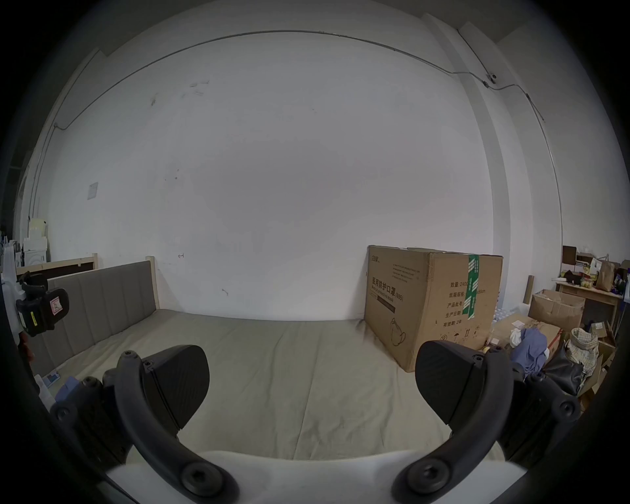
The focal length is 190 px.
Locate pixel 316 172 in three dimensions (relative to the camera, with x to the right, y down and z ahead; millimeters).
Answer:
(10, -505, 1108)

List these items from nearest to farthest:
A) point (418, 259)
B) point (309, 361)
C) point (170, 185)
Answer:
point (418, 259)
point (309, 361)
point (170, 185)

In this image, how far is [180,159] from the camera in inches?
39.48

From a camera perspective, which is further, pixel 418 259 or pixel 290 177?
pixel 290 177

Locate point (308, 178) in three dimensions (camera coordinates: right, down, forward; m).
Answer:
(-0.042, -0.466, 1.107)

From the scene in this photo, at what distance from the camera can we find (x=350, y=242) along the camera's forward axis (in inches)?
45.82

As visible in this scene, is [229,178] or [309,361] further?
[229,178]

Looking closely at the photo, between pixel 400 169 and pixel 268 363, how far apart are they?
1.402m

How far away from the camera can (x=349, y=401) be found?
0.479 m

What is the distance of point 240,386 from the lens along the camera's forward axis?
1.671ft

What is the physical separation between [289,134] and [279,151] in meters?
0.149

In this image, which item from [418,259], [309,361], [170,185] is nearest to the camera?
[418,259]

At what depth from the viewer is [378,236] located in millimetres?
1177

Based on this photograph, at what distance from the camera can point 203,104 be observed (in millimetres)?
977

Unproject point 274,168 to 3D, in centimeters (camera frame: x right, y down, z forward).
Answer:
(-25.7, -53.2, 108.2)

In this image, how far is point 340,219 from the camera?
3.759 ft

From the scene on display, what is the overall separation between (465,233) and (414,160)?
0.751m

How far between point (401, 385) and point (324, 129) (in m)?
1.461

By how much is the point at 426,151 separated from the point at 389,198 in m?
0.558

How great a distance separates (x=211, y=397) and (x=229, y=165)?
1235 millimetres

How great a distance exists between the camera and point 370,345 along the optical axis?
84.5 cm

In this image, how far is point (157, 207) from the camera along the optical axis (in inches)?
39.74

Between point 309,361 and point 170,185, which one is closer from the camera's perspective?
point 309,361
